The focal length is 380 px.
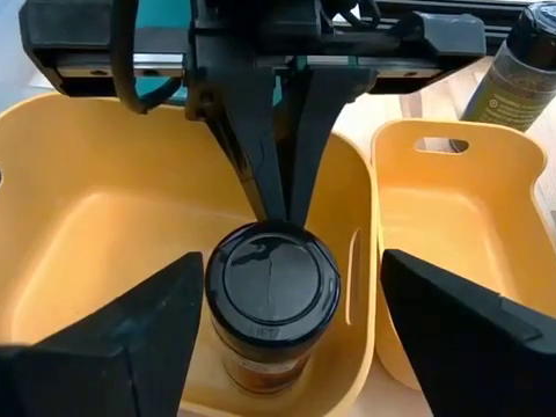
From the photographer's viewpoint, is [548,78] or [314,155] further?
[548,78]

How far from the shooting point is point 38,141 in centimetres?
21.3

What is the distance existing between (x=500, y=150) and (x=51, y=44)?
0.818 ft

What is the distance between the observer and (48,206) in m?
0.23

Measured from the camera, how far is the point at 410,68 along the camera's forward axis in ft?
0.56

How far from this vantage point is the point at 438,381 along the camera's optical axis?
0.08 m

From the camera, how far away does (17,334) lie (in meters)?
0.20

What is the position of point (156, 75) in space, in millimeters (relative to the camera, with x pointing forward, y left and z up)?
(147, 48, 52)

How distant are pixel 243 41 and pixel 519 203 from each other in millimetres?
203

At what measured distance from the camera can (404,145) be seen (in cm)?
25.0

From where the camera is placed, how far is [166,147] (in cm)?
23.0

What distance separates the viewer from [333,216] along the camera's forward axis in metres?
0.23

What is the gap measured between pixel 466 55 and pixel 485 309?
5.29 inches

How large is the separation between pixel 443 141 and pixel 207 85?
0.18m

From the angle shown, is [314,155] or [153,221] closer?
[314,155]

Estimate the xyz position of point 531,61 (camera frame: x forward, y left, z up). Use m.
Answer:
(0.242, -0.156, 0.090)

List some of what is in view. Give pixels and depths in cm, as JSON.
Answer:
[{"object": "spice jar", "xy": [272, 294], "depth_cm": 12.3}, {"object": "larger yellow tray", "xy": [93, 220], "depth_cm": 25.1}, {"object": "smaller yellow tray", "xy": [463, 220], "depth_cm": 27.1}]

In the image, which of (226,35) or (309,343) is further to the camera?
(226,35)
